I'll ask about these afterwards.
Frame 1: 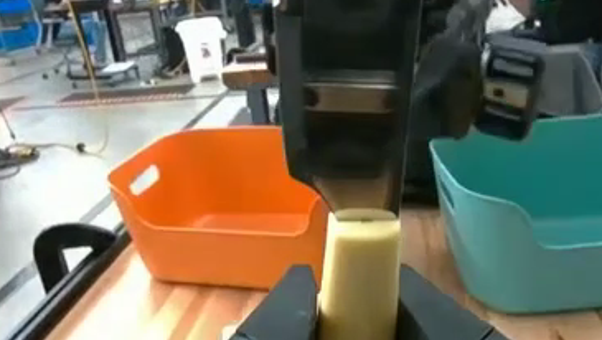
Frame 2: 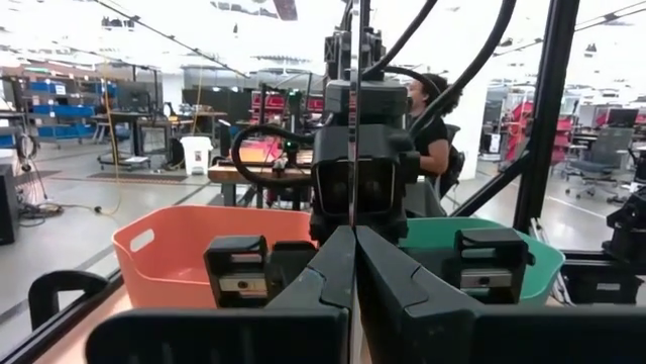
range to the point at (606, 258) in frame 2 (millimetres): 677
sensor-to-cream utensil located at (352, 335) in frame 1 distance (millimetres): 87
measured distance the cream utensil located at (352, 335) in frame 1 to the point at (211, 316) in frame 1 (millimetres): 449
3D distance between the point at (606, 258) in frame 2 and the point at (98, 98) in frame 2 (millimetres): 6249
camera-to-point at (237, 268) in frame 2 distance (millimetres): 191
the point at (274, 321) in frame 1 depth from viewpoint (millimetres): 77
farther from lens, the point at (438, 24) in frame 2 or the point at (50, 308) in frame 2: point at (438, 24) in frame 2
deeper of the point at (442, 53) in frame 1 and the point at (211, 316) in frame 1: point at (211, 316) in frame 1
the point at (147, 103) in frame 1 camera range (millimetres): 5100
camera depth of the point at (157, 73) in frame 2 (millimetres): 4980
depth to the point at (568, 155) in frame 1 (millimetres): 578
